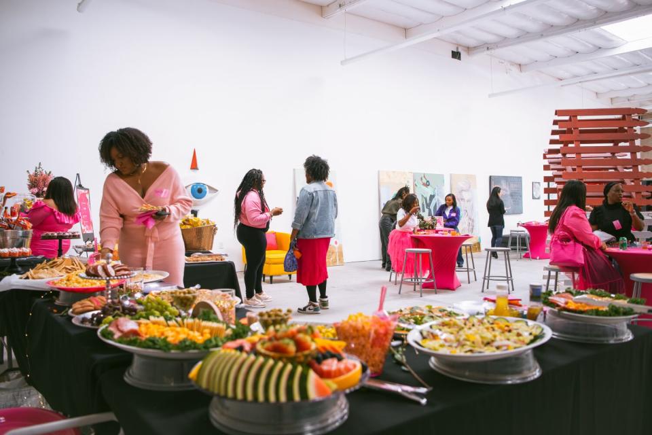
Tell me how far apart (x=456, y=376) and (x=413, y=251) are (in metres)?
5.26

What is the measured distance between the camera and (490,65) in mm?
12820

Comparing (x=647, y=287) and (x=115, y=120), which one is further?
(x=115, y=120)

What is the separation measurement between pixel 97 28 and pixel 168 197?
5501mm

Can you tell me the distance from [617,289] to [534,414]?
12.2ft

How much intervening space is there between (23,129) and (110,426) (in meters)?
6.23

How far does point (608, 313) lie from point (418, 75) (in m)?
10.1

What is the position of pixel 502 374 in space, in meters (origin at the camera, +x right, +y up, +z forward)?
(0.46, -0.41, 1.29)

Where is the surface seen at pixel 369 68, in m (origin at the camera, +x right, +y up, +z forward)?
(0.89, 3.09, 10.17)

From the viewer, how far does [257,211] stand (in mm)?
5254

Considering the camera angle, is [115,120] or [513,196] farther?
[513,196]

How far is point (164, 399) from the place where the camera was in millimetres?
1169

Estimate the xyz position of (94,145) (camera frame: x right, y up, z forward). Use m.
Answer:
(-3.26, 1.01, 6.93)

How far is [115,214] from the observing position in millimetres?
2607

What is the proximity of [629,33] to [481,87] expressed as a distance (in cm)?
332

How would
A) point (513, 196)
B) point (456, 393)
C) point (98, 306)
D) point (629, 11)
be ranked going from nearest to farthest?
1. point (456, 393)
2. point (98, 306)
3. point (629, 11)
4. point (513, 196)

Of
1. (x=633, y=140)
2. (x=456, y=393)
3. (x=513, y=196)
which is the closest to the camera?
(x=456, y=393)

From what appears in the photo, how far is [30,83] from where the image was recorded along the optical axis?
6.45 m

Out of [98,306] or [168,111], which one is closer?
[98,306]

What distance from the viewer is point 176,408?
1.12 meters

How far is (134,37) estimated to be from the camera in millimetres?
7250

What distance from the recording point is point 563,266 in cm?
460

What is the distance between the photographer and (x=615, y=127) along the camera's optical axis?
5797 mm
